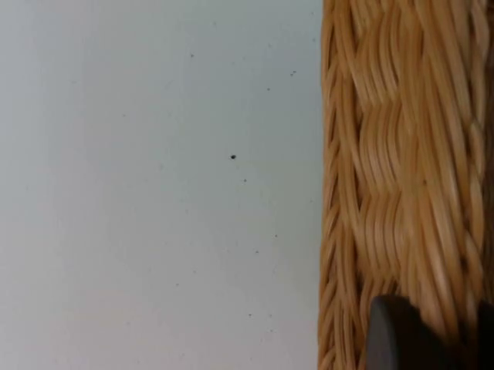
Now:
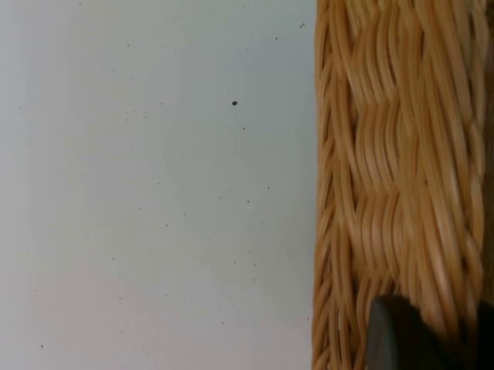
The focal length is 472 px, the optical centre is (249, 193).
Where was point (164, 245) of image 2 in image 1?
[172, 307]
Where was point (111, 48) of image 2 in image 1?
[108, 120]
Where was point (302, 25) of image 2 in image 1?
[295, 74]
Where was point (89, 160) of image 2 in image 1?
[94, 230]
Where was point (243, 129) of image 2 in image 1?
[244, 182]
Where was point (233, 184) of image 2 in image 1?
[238, 238]
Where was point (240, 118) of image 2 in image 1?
[240, 172]
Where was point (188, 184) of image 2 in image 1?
[193, 243]
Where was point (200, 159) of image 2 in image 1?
[203, 217]
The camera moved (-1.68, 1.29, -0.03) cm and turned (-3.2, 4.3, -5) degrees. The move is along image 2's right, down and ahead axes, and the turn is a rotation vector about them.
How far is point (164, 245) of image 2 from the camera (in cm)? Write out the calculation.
In image 1: (172, 307)
Lens distortion: small
Without the rotation = (172, 307) rotated by (3.2, -4.3, 5) degrees = (128, 272)
Parallax in x = 128 - 164 = -36 px
Pixels from centre = 128 - 249 = -121 px
Depth = (focal length * move right - pixels from centre * move ahead) / parallax = (472 * (-1.68) - (-121) * (-0.03)) / (-36) = (-792.96 - 3.63) / (-36) = -796.59 / (-36) = 22.1 cm
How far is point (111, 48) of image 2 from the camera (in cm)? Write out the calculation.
In image 1: (108, 120)
Lens distortion: small
Without the rotation = (108, 120) rotated by (3.2, -4.3, 5) degrees = (75, 76)
Parallax in x = 75 - 111 = -36 px
Pixels from centre = 75 - 249 = -174 px
Depth = (focal length * move right - pixels from centre * move ahead) / parallax = (472 * (-1.68) - (-174) * (-0.03)) / (-36) = (-792.96 - 5.22) / (-36) = -798.18 / (-36) = 22.2 cm
